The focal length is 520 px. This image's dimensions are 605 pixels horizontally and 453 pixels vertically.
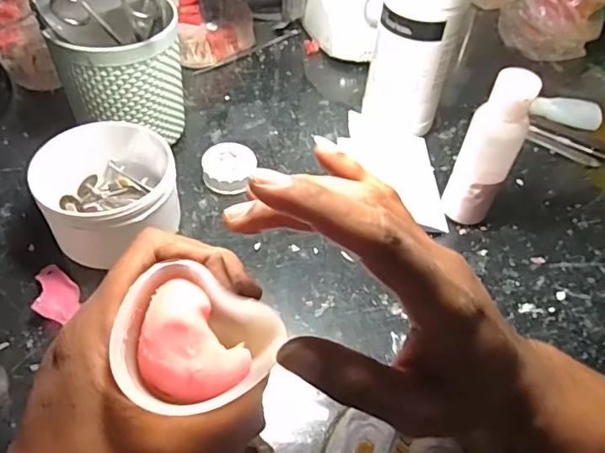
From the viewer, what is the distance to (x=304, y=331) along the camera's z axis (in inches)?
14.19

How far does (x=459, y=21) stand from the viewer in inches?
15.74

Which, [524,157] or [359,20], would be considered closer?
[524,157]

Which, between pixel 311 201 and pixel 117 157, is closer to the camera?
pixel 311 201

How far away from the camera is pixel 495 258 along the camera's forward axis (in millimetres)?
396

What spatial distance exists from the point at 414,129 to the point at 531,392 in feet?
0.941

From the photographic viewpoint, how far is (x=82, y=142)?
375mm

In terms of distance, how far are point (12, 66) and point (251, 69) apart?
0.721 ft

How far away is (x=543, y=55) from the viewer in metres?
0.595

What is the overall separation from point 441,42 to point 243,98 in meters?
0.196

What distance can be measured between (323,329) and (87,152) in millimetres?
215

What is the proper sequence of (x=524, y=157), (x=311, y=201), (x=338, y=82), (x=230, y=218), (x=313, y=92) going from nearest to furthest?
(x=311, y=201), (x=230, y=218), (x=524, y=157), (x=313, y=92), (x=338, y=82)

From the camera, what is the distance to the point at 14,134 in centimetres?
45.4

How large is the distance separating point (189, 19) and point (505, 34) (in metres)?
0.355

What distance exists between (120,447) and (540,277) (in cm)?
31.8

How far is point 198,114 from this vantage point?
1.594 feet

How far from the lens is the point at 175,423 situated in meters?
0.189

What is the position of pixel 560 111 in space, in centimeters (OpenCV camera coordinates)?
(25.1, -11.2, 50.5)

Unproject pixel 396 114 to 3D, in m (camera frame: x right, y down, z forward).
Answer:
(0.085, -0.102, 0.470)

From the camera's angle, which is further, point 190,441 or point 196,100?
point 196,100

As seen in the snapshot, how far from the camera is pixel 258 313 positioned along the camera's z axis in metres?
0.211

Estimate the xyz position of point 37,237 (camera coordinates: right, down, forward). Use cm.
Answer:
(-19.2, 0.8, 37.7)

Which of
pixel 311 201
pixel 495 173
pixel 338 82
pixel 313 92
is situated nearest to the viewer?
pixel 311 201
